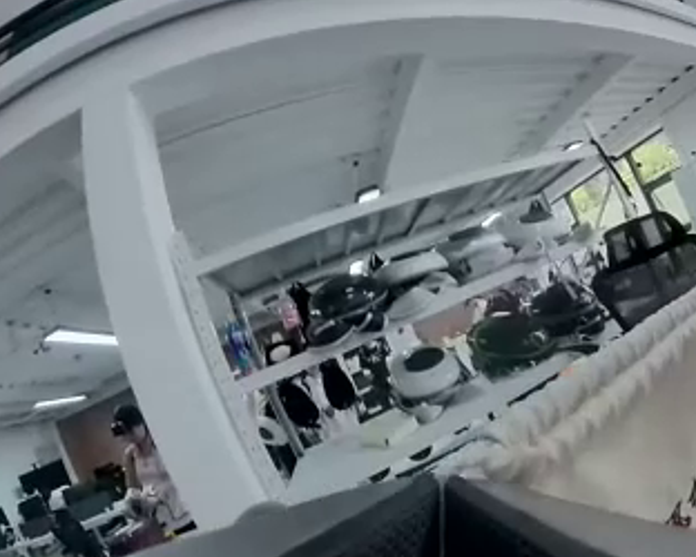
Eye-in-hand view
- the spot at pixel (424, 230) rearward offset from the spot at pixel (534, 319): 1.8 ft
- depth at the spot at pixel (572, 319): 4.4 ft
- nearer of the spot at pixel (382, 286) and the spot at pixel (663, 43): the spot at pixel (382, 286)
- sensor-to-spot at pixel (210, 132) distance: 6.6 ft
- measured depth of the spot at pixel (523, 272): 4.0 ft
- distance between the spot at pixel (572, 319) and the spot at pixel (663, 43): 8.3 ft
